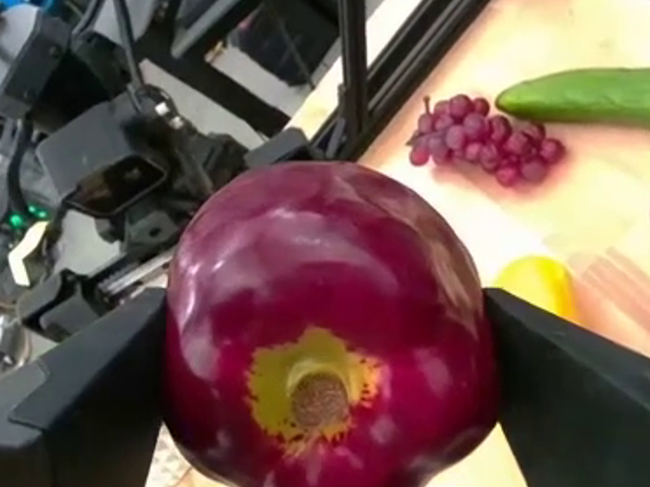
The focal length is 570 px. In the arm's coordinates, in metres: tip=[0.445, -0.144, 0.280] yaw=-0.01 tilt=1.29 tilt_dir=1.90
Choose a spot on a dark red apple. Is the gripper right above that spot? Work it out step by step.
Dark red apple: pixel (334, 393)
Spot straight below the gripper: (334, 315)
Offset right in the picture ≈ 0.011 m
Offset up in the picture ≈ -0.026 m
Picture right, in the arm's axes = (cos(yaw), sin(yaw)) = (cos(-0.01), sin(-0.01)) = (1.000, -0.010)
Picture up, in the arm's axes = (-sin(yaw), cos(yaw)) = (0.010, 1.000)
Move = offset right * picture right + offset up * picture up = 0.011 * (1.000, -0.010) + (-0.026) * (0.010, 1.000) = (0.011, -0.026) m
Goal = tip + move = (0.445, -0.144) + (0.011, -0.026) = (0.456, -0.170) m
Length of the move = sqrt(0.011^2 + (-0.026)^2) = 0.028 m
Lined up (within 0.02 m)? 0.028 >= 0.02, so no
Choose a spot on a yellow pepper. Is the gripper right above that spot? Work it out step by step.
Yellow pepper: pixel (535, 274)
Spot straight below the gripper: (334, 315)
Offset right in the picture ≈ -0.039 m (measured parallel to the ground, though from here the point appears right of the landing spot)
Offset up in the picture ≈ 0.155 m
Picture right, in the arm's axes = (cos(yaw), sin(yaw)) = (cos(-0.01), sin(-0.01)) = (1.000, -0.010)
Picture up, in the arm's axes = (-sin(yaw), cos(yaw)) = (0.010, 1.000)
Move = offset right * picture right + offset up * picture up = -0.039 * (1.000, -0.010) + 0.155 * (0.010, 1.000) = (-0.037, 0.155) m
Goal = tip + move = (0.445, -0.144) + (-0.037, 0.155) = (0.408, 0.011) m
Length of the move = sqrt((-0.037)^2 + 0.155^2) = 0.159 m
Lined up (within 0.02 m)? 0.159 >= 0.02, so no
